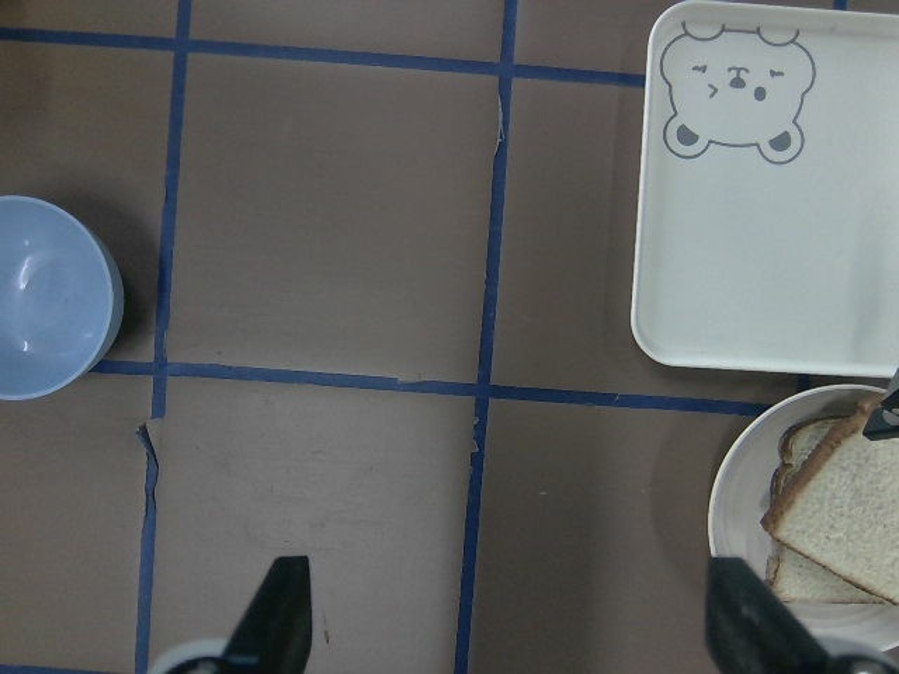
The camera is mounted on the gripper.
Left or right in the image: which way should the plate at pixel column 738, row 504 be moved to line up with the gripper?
Left.
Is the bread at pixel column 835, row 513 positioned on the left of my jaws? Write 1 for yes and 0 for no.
0
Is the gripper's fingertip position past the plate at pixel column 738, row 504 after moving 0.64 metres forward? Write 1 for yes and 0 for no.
1
